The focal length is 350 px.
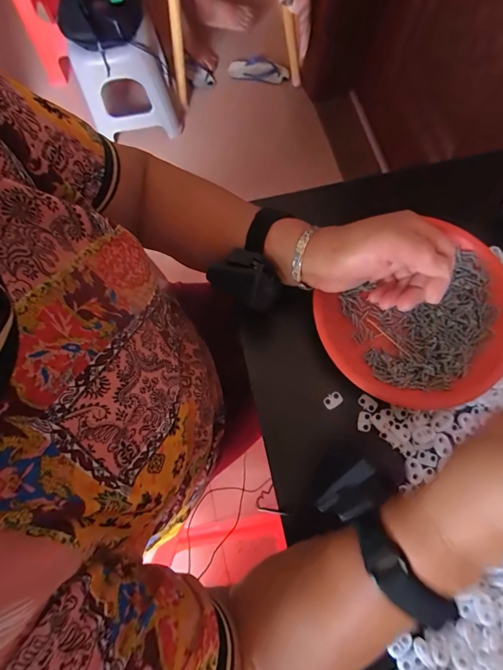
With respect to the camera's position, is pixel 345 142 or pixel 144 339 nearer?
pixel 144 339

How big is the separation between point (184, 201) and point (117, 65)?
3.464 feet

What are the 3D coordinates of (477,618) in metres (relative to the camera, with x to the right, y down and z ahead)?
(0.186, 0.234, 0.280)

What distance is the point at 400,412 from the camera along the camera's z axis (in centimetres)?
33.8

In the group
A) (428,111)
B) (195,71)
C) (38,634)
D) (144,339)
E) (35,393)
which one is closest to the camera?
(38,634)

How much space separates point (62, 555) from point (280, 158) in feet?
5.046

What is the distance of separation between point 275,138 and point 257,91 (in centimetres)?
19.0

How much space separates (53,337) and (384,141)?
4.999 ft

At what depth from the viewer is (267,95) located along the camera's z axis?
1.427m

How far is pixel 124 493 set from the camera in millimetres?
227

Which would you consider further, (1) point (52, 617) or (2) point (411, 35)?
(2) point (411, 35)

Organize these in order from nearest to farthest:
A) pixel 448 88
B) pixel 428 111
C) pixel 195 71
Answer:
1. pixel 448 88
2. pixel 428 111
3. pixel 195 71

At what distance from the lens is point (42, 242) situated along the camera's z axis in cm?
23.3

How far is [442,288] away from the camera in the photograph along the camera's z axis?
0.278m

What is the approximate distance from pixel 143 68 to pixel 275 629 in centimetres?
138.7

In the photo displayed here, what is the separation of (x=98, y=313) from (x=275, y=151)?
1420mm

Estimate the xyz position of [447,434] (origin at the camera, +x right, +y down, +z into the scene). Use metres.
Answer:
(0.188, 0.096, 0.330)

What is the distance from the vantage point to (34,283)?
0.729ft

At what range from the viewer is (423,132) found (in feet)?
4.082

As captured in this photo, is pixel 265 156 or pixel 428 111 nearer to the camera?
pixel 428 111

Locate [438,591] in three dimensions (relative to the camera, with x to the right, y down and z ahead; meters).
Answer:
(0.106, 0.145, 0.193)

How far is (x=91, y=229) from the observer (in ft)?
0.861

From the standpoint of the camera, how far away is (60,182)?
267 mm
